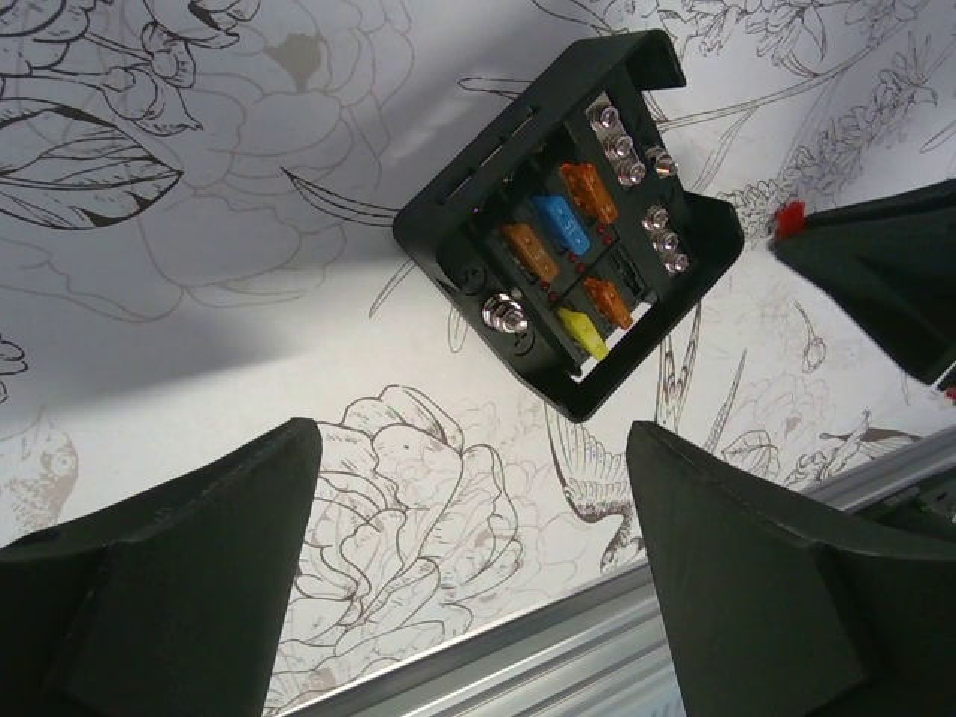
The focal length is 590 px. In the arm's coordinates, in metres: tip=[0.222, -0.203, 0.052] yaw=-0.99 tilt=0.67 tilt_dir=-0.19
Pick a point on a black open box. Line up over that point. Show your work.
Black open box: pixel (575, 223)
Where the gripper would land: (386, 363)
Error right in the picture: about 0.047 m
Error up in the picture: about 0.046 m
Picture right, in the arm's axes = (cos(yaw), sin(yaw)) = (cos(-0.99), sin(-0.99)) = (0.549, -0.836)
Picture up, in the arm's axes = (-sin(yaw), cos(yaw)) = (0.836, 0.549)
Move = error right * picture right + error up * picture up = 0.047 * (0.549, -0.836) + 0.046 * (0.836, 0.549) = (0.064, -0.014) m
Target = tip + move = (0.222, -0.203) + (0.064, -0.014) = (0.286, -0.217) m
Length of the move = sqrt(0.064^2 + (-0.014)^2) = 0.066 m
Lined up before the move (within 0.02 m)? 0.066 >= 0.02, so no
